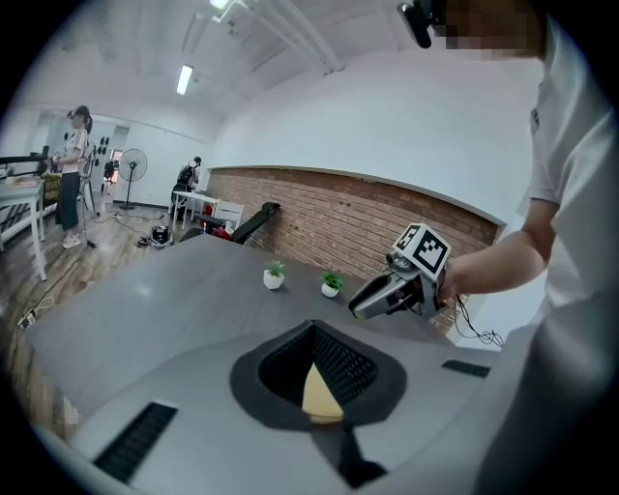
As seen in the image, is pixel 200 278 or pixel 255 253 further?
pixel 255 253

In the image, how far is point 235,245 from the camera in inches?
27.88

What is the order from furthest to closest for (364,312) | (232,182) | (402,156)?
(232,182) > (402,156) > (364,312)

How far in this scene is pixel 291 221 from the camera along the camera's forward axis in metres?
1.528

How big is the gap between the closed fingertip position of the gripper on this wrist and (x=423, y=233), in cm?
20.3

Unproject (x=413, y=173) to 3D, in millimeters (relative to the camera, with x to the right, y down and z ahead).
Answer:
(652, -470, 741)

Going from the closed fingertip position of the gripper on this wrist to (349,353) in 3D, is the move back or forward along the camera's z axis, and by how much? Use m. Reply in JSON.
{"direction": "back", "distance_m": 0.041}

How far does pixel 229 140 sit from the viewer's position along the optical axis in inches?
100.91

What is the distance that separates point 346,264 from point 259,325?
0.946 meters

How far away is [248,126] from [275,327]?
10.394ft

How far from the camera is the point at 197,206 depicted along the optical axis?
345.9 cm

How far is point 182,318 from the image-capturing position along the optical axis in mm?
224

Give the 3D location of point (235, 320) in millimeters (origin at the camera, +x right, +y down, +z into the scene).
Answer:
(-165, 162, 287)

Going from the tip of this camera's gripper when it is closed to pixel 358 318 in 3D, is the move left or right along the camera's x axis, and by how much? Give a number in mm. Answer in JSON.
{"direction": "right", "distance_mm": 79}

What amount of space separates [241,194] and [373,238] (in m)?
2.192

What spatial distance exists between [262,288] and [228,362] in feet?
0.858

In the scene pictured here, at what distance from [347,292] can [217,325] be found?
524mm

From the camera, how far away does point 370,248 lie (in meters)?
1.039

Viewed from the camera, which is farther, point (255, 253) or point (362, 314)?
point (255, 253)

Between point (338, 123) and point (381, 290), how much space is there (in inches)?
56.64

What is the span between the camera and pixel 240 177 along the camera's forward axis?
2.335m

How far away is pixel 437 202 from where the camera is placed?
29.80 inches

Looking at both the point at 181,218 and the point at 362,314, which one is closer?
the point at 362,314

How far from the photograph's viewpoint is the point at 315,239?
133.7 centimetres

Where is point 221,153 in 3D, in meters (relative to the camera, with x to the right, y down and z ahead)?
(-2.128, -2.299, 2.832)

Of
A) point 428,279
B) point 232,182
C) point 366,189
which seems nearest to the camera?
point 428,279

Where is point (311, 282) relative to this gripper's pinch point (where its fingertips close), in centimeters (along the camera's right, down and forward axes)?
(0.3, 9.4, 50.0)
